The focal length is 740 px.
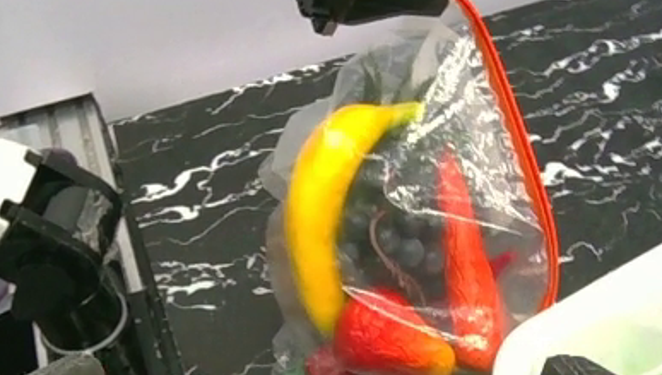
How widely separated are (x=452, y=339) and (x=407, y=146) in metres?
0.117

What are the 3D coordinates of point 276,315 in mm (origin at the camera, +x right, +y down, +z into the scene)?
(-41, 99, 565)

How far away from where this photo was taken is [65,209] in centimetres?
47.2

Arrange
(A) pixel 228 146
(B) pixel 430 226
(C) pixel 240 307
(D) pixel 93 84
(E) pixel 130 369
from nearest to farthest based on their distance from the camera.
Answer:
(B) pixel 430 226
(E) pixel 130 369
(C) pixel 240 307
(A) pixel 228 146
(D) pixel 93 84

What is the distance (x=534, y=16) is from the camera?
84.2 cm

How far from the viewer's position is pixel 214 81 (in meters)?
0.811

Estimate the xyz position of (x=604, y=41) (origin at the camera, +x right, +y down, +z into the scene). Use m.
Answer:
(0.290, -0.152, 0.795)

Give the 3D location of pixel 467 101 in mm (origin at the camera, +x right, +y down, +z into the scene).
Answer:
(80, -49, 437)

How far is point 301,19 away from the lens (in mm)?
817

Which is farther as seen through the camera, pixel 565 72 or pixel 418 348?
pixel 565 72

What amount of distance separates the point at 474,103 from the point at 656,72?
1.314 ft

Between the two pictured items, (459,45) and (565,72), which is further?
(565,72)

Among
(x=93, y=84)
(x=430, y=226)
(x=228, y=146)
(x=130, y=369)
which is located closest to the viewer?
(x=430, y=226)

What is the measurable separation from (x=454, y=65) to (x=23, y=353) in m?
0.385

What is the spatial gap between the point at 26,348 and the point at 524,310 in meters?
0.378

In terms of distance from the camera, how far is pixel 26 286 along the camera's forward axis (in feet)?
1.542

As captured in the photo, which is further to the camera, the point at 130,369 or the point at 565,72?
the point at 565,72

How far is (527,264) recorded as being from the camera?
1.393ft

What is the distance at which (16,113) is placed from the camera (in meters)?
0.775

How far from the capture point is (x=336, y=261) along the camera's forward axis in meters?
0.446

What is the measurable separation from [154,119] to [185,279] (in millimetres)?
224

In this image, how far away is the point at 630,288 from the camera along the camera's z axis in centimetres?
37.8

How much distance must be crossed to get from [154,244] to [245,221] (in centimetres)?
7.9
